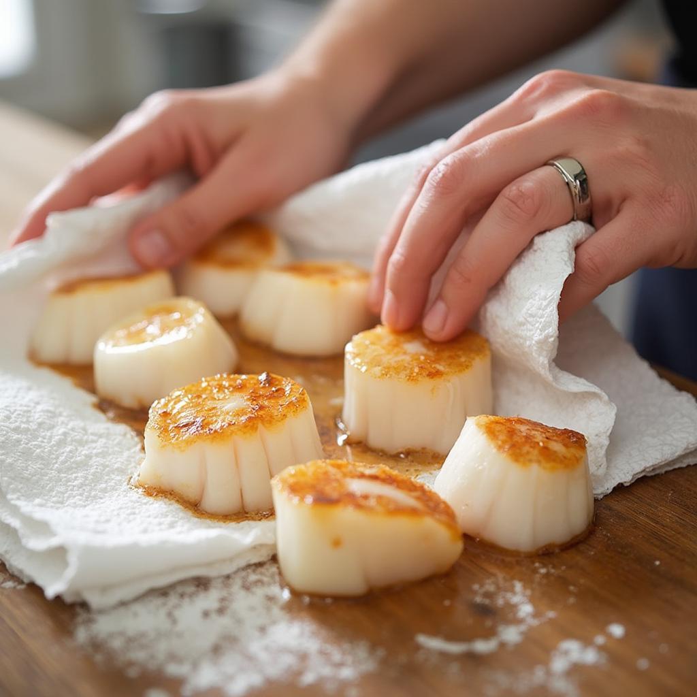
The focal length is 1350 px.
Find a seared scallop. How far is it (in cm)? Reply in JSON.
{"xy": [359, 528], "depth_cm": 32.4}
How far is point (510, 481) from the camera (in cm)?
34.0
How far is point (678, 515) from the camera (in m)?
0.36
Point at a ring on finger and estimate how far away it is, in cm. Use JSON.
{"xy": [575, 185], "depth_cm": 37.5}
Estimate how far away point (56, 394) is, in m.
0.41
